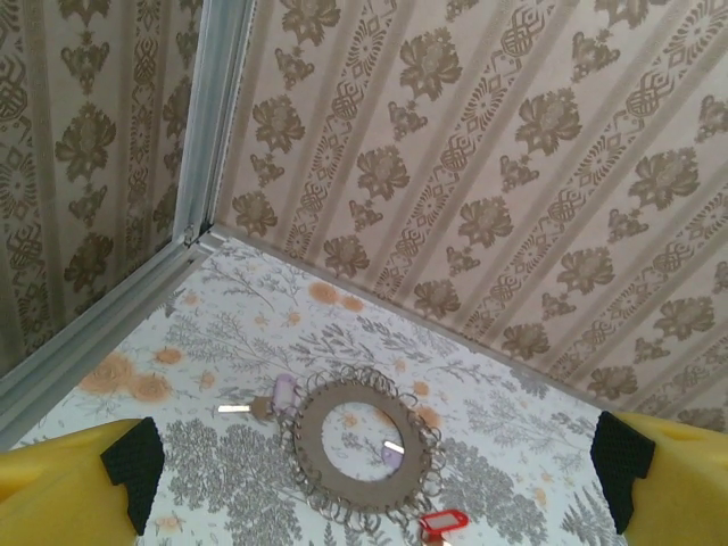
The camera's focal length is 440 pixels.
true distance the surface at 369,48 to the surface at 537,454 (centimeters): 49.5
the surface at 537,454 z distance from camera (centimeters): 50.9
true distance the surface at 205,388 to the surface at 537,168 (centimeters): 42.5
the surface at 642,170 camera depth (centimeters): 47.7
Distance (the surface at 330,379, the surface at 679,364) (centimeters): 47.6
